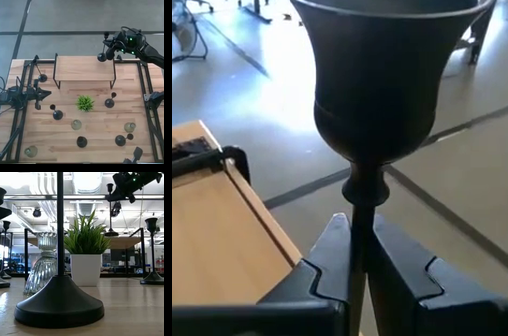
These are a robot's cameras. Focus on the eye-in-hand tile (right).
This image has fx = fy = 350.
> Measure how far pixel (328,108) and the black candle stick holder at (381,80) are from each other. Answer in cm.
1.6 centimetres
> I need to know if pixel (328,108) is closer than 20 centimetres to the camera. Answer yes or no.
yes
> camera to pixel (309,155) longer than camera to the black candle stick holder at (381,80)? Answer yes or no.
yes
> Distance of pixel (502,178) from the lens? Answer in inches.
81.2 inches
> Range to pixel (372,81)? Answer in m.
0.074 metres
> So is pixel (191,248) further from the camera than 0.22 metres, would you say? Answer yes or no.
yes
